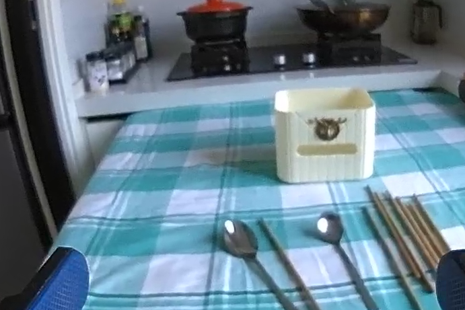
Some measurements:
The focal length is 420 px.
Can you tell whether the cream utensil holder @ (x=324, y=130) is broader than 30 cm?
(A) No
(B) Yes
A
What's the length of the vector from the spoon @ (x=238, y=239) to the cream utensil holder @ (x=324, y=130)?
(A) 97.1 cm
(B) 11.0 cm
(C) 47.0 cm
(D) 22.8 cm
D
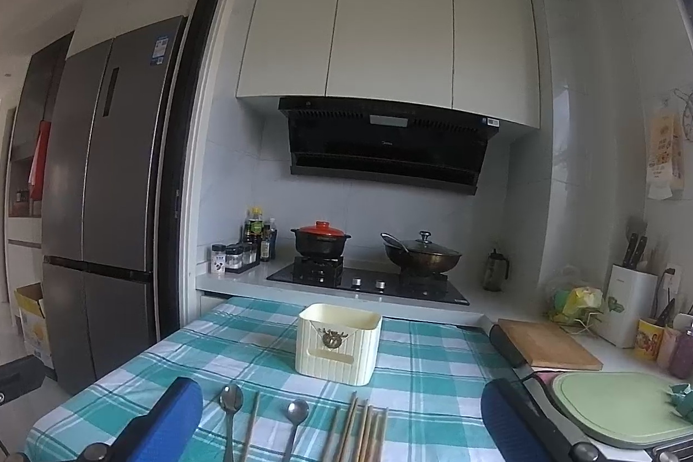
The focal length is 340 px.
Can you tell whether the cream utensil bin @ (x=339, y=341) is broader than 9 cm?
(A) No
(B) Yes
B
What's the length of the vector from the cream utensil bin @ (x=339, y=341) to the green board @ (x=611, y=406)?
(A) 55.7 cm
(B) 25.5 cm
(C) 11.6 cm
A
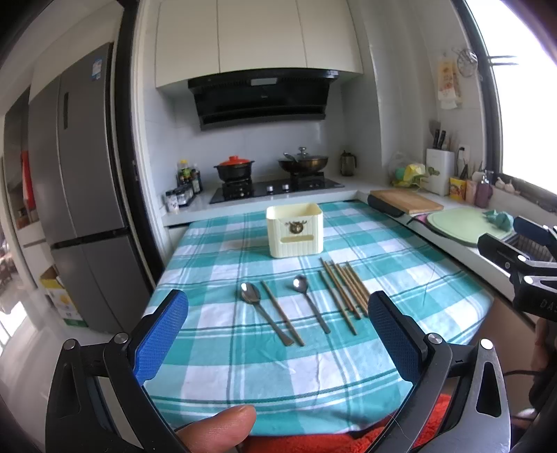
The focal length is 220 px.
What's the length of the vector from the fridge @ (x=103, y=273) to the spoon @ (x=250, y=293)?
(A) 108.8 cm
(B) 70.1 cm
A
